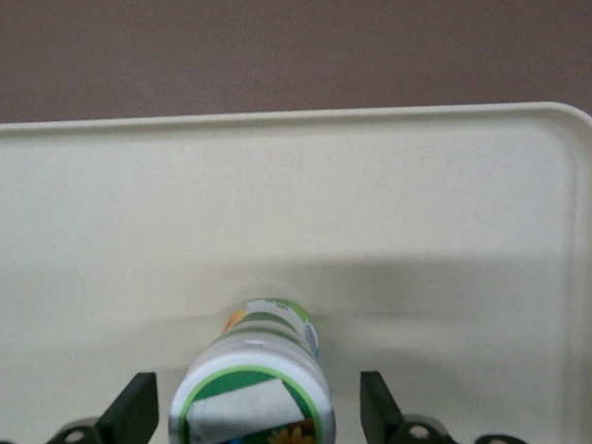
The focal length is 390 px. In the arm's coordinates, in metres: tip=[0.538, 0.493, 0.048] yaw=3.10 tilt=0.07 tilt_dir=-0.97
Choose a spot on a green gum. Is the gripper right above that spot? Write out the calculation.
Green gum: pixel (257, 404)
Going straight down, the gripper lands at: (260, 378)
Gap right in the image ≈ 0.003 m
Gap up in the image ≈ 0.005 m (as if seen from straight overhead; perspective puts the point's pixel below the landing spot)
Image right, in the arm's axes = (cos(yaw), sin(yaw)) = (cos(3.10), sin(3.10)) = (-0.999, 0.042)
Image up, in the arm's axes = (-sin(yaw), cos(yaw)) = (-0.042, -0.999)
Move = gap right × image right + gap up × image up = 0.003 × (-0.999, 0.042) + 0.005 × (-0.042, -0.999) = (-0.003, -0.005) m
Target = tip + move = (0.538, 0.493) + (-0.003, -0.005) = (0.535, 0.488) m
Distance to move = √((-0.003)² + (-0.005)²) = 0.006 m
Lined up (within 0.02 m)? 0.006 < 0.02, so yes
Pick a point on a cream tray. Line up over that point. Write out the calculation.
Cream tray: pixel (411, 204)
Going straight down, the gripper lands at: (260, 378)
Gap right in the image ≈ 0.074 m
Gap up in the image ≈ 0.068 m
Image right, in the arm's axes = (cos(yaw), sin(yaw)) = (cos(3.10), sin(3.10)) = (-0.999, 0.042)
Image up, in the arm's axes = (-sin(yaw), cos(yaw)) = (-0.042, -0.999)
Move = gap right × image right + gap up × image up = 0.074 × (-0.999, 0.042) + 0.068 × (-0.042, -0.999) = (-0.077, -0.065) m
Target = tip + move = (0.538, 0.493) + (-0.077, -0.065) = (0.461, 0.428) m
Distance to move = √((-0.077)² + (-0.065)²) = 0.101 m
Lined up before moving (within 0.02 m)? 0.101 ≥ 0.02, so no
